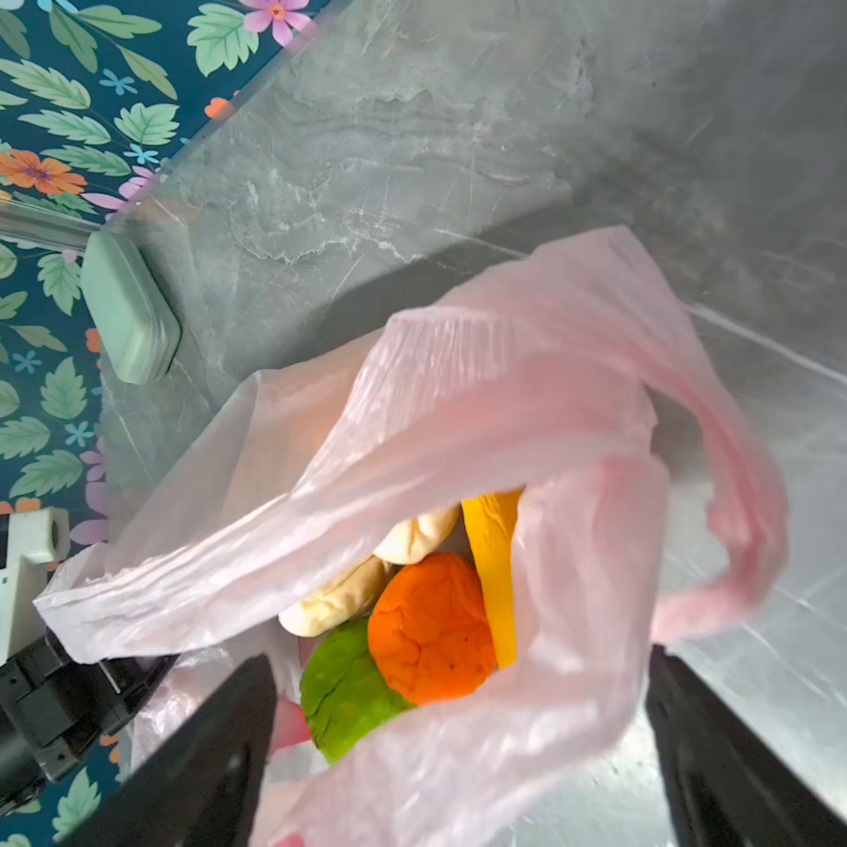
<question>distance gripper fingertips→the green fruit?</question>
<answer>18.4 cm</answer>
